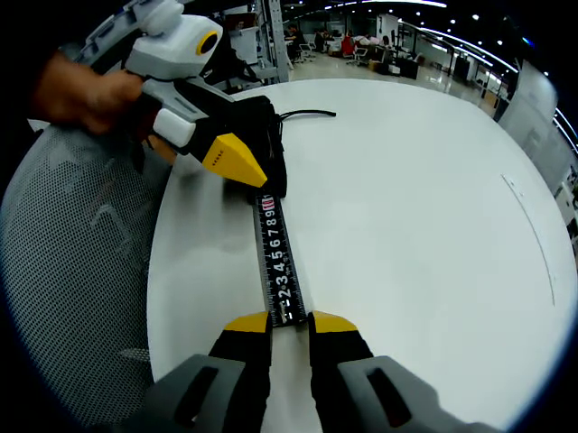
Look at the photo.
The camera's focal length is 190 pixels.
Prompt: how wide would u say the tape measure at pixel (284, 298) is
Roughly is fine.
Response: 1in

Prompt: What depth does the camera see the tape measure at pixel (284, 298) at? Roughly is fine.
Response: 5in

